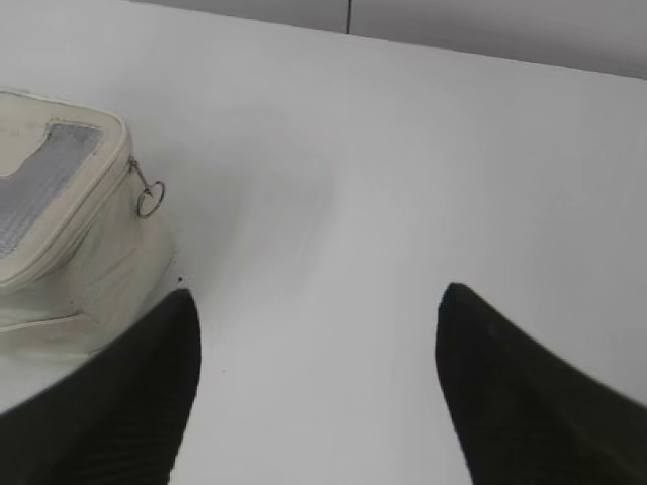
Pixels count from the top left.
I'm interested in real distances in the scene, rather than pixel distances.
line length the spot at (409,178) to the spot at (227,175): 173 millimetres
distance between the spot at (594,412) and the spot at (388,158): 426 millimetres
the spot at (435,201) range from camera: 458 millimetres
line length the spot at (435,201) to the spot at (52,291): 316 millimetres
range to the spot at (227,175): 469 millimetres
